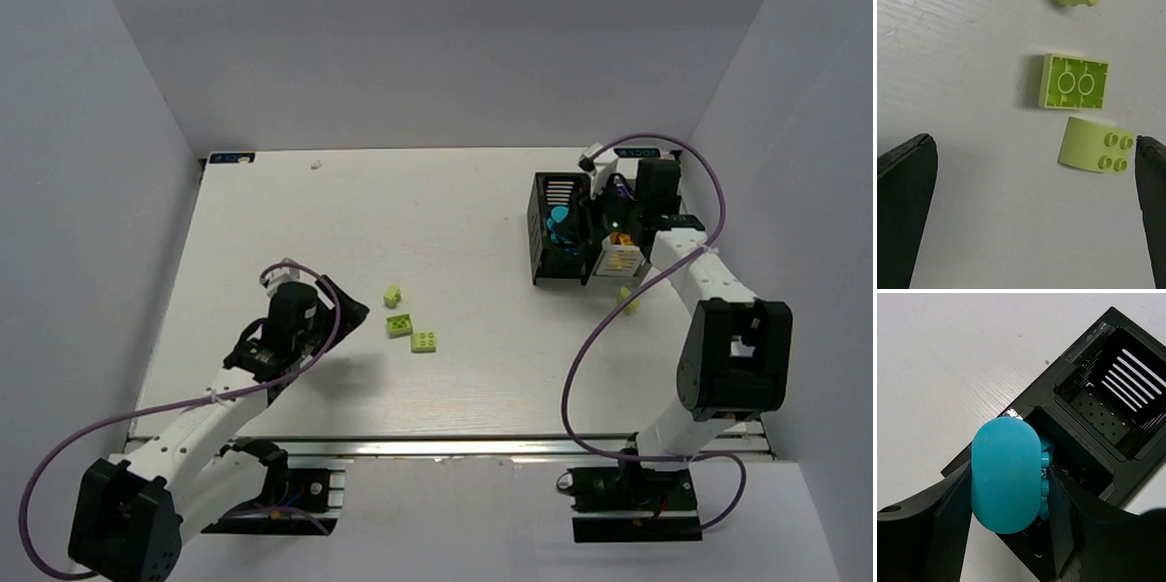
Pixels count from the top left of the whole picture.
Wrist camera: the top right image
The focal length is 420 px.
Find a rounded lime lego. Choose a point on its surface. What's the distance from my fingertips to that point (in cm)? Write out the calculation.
Where the fingertips would meet: at (1034, 144), depth ≈ 14.9 cm
Rounded lime lego: at (1097, 145), depth ≈ 28.0 cm
Forward = object depth - fingertip depth = 28.0 - 14.9 = 13.1 cm
Right of the fingertips ≈ 3.7 cm
Down from the fingertips ≈ 1.5 cm
Distance = √(forward² + right² + down²) = √(13.1² + 3.7² + 1.5²) = 13.7 cm
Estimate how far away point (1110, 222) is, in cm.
32.9
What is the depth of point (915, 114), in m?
0.221
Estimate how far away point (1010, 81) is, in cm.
25.3
